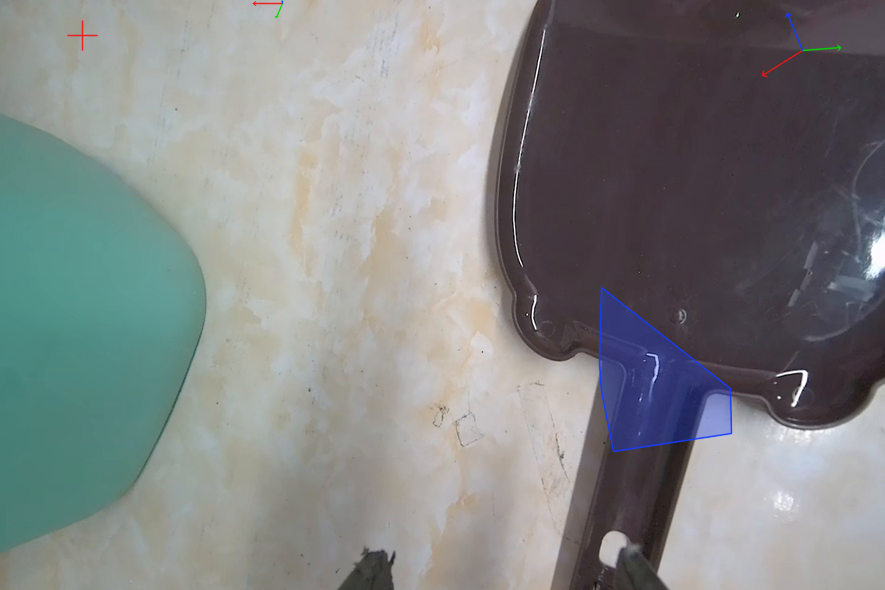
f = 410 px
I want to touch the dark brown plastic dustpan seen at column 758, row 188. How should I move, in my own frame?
Should be 10.2 cm right, 7.0 cm up and 10.0 cm forward.
